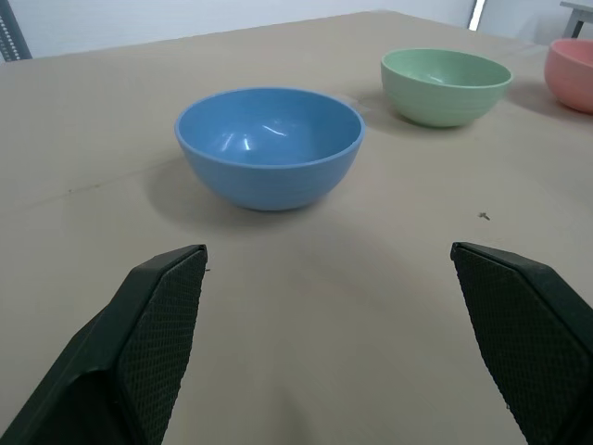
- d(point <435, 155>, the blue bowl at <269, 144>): 155 mm
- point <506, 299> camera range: 77 mm
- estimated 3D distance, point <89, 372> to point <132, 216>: 223 mm
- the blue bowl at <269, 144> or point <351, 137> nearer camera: Point <351, 137>
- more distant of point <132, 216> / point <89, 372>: Point <132, 216>
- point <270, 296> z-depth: 201 mm
